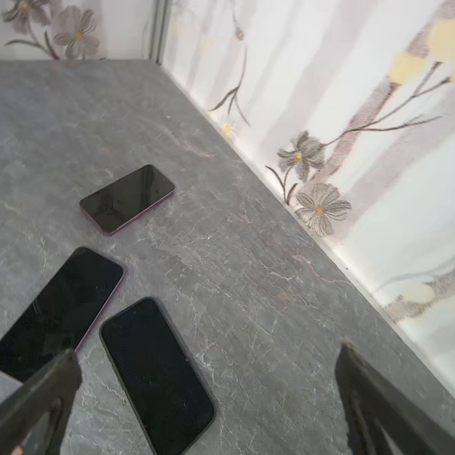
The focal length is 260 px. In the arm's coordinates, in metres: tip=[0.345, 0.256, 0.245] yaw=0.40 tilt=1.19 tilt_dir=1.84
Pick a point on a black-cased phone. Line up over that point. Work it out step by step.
Black-cased phone: pixel (166, 392)
Spot straight below the gripper: (133, 421)
Offset right in the image ≈ 0.032 m
Offset up in the image ≈ 0.025 m
Image right, in the arm's axes = (cos(yaw), sin(yaw)) = (cos(0.40), sin(0.40)) = (0.921, 0.389)
Image up, in the arm's axes = (-sin(yaw), cos(yaw)) = (-0.389, 0.921)
Move = offset right · image right + offset up · image up = 0.032 · (0.921, 0.389) + 0.025 · (-0.389, 0.921) = (0.020, 0.035) m
Goal = tip + move = (0.345, 0.256) + (0.020, 0.035) = (0.365, 0.291) m
Distance to move = √(0.020² + 0.035²) = 0.040 m
Lined up to begin with (within 0.02 m)? 0.040 ≥ 0.02, so no
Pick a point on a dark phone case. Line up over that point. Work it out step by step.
Dark phone case: pixel (176, 335)
Spot straight below the gripper: (133, 421)
Offset right in the image ≈ 0.040 m
Offset up in the image ≈ 0.082 m
Image right, in the arm's axes = (cos(yaw), sin(yaw)) = (cos(0.40), sin(0.40)) = (0.921, 0.389)
Image up, in the arm's axes = (-sin(yaw), cos(yaw)) = (-0.389, 0.921)
Move = offset right · image right + offset up · image up = 0.040 · (0.921, 0.389) + 0.082 · (-0.389, 0.921) = (0.005, 0.091) m
Goal = tip + move = (0.345, 0.256) + (0.005, 0.091) = (0.350, 0.347) m
Distance to move = √(0.005² + 0.091²) = 0.091 m
Lined up to begin with (within 0.02 m)? 0.091 ≥ 0.02, so no
